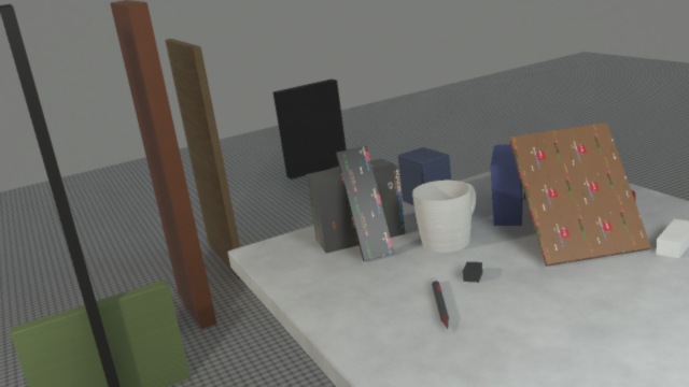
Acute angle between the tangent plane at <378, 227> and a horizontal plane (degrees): 63
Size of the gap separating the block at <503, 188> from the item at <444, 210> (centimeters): 2.3
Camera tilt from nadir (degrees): 70
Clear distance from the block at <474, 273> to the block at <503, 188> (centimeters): 14.7
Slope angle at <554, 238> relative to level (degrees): 47
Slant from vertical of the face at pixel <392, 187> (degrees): 0
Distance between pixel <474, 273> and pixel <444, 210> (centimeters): 10.4
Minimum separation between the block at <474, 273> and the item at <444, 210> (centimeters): 6.2
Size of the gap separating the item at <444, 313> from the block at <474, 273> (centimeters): 3.0
